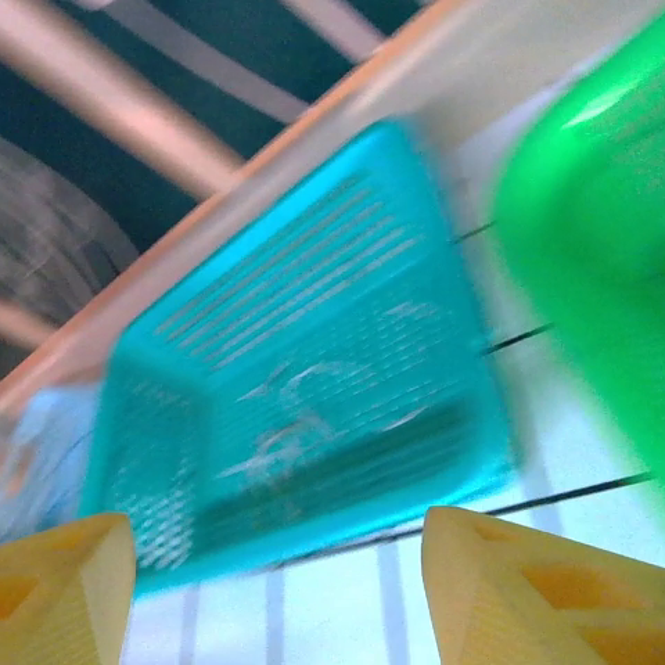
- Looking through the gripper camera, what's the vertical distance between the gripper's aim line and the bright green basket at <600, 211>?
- The up/down offset of the bright green basket at <600, 211> from the tool axis, in the tool frame, is 0.5 cm up.
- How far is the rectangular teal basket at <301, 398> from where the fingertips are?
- Measured from the fingertips, the rectangular teal basket at <301, 398> is 36.6 cm away.
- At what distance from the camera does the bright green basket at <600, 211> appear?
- Along the camera's viewing axis, the bright green basket at <600, 211> is 28.3 cm out.
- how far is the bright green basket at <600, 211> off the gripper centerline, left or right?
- In the left-right direction, the bright green basket at <600, 211> is displaced from the claw by 17.4 cm right.
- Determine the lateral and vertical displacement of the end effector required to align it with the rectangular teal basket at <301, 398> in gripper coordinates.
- The alignment correction needed for the rectangular teal basket at <301, 398> in gripper coordinates is 2.9 cm right and 17.6 cm down.
